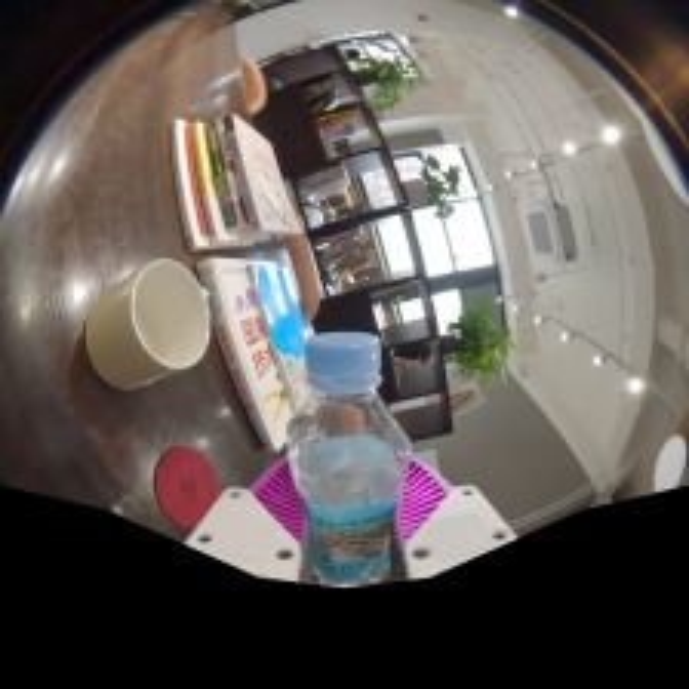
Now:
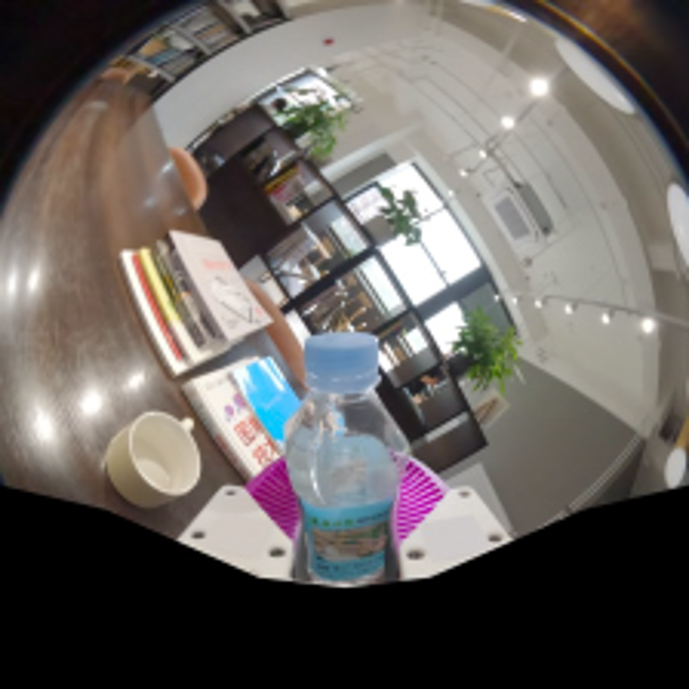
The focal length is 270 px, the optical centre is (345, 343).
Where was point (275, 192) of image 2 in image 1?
[325, 126]
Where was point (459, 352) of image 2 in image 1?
[453, 333]
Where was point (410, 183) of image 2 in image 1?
[452, 164]
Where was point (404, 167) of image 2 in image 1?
[451, 148]
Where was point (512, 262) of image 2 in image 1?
[524, 273]
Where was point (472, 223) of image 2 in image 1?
[499, 222]
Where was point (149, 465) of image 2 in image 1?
[136, 336]
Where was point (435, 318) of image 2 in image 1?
[433, 297]
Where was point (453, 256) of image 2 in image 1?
[469, 247]
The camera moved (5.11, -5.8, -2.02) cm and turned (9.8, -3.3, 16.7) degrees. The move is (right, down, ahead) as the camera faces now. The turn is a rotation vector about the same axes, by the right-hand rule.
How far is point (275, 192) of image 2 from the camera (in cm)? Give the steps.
Same point in image 1: (325, 126)
Lens distortion: too large to triangulate
Depth by eye ~ 142.2 cm
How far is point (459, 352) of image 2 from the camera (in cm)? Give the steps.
Same point in image 1: (453, 333)
Lens distortion: too large to triangulate
Depth by eye ~ 169.4 cm
